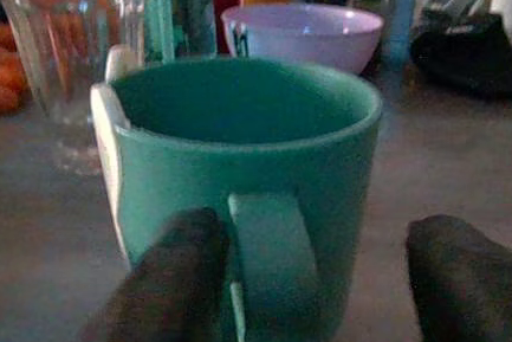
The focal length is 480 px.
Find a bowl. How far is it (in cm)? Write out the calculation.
Pixel: (332, 36)
Edge pixels: (223, 21), (376, 44)
Size in pixels = √((376 - 223)² + (44 - 21)²) = 155 px
Physical size ≈ 12.7 cm
Depth = focal length × physical size / size in pixels = 480 × 12.7 / 155 = 39.3 cm
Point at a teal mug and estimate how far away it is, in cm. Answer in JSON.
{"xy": [259, 160], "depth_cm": 11.4}
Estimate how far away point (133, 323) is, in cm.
6.3
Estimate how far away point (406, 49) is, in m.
0.516
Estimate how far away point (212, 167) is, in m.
0.115
